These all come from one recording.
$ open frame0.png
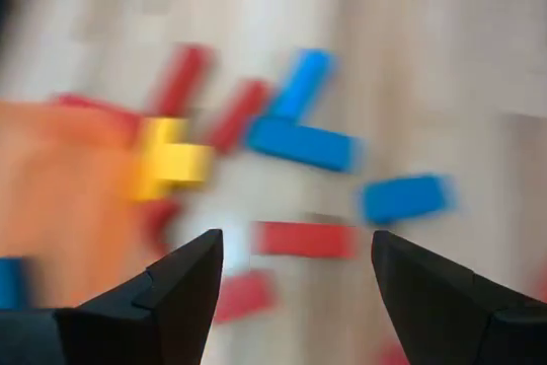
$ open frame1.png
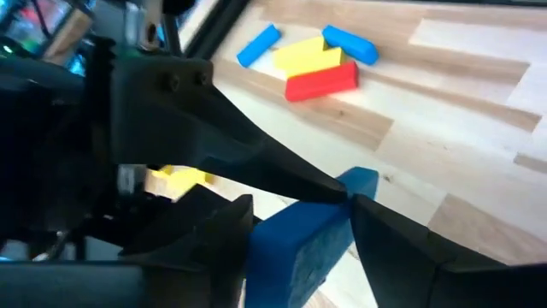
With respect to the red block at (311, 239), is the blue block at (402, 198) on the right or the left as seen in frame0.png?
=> right
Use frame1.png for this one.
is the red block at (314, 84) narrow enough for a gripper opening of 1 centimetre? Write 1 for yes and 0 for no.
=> 0
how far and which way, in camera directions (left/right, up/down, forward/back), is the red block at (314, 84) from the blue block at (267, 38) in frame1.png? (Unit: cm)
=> 6.0 to the right; 9.6 down; 9.4 back
